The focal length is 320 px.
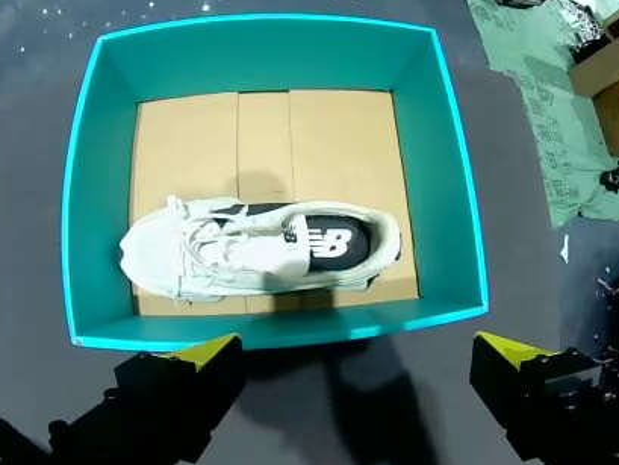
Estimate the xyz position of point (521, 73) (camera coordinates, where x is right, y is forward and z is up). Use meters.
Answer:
(1.194, 1.393, 0.934)

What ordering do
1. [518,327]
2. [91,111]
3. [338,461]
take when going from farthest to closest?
[518,327] → [338,461] → [91,111]

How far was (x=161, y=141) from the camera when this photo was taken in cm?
36.8

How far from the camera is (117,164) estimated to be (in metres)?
0.32

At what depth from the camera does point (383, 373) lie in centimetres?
36.8

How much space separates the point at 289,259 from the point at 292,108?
0.21 m

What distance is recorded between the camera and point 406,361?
373 millimetres

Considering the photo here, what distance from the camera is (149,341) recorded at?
0.22 metres

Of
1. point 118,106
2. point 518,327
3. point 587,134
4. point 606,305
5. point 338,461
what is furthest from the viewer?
point 587,134

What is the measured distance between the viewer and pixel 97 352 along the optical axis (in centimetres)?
33.1

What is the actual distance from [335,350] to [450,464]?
0.27 metres

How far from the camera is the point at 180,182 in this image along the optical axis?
0.37 metres

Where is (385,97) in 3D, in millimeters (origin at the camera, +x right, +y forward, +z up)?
(101, 410, 188)

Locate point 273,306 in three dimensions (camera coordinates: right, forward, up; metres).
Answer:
(-0.043, 0.359, -0.084)

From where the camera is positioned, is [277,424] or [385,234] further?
[277,424]

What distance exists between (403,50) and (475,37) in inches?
63.29

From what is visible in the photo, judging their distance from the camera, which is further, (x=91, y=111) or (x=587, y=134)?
(x=587, y=134)

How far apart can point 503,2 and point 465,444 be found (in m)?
2.41

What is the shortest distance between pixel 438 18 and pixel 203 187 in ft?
5.57

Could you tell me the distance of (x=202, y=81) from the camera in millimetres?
351

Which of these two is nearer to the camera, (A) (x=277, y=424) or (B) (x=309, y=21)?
(B) (x=309, y=21)

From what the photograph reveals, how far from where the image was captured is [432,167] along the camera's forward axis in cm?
32.5

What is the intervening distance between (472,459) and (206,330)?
0.44 metres
